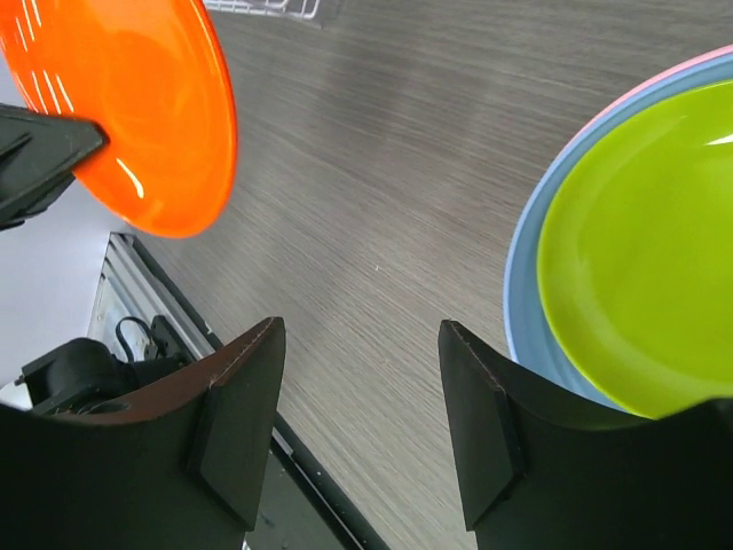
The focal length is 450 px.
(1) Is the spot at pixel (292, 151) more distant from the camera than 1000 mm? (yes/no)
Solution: No.
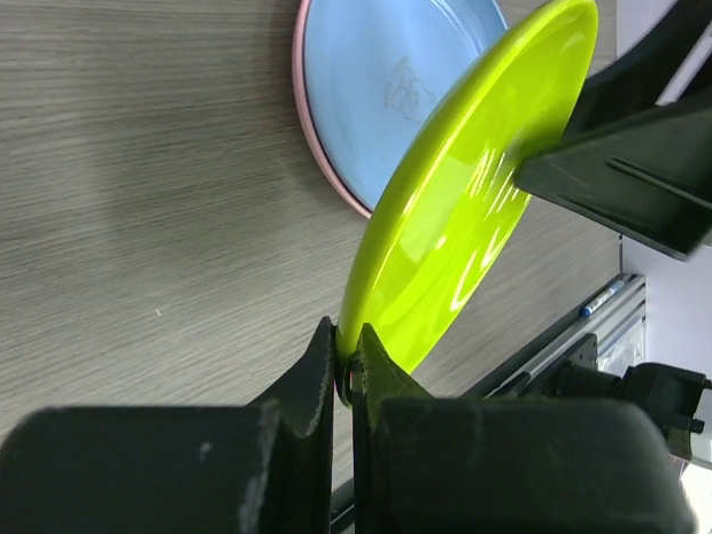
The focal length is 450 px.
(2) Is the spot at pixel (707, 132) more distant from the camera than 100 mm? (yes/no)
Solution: Yes.
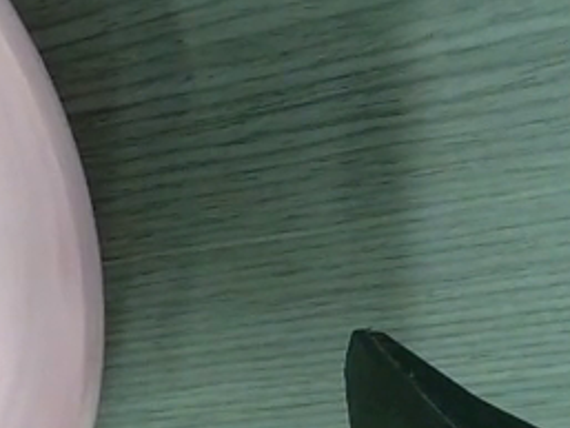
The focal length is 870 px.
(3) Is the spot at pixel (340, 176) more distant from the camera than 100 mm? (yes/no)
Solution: Yes.
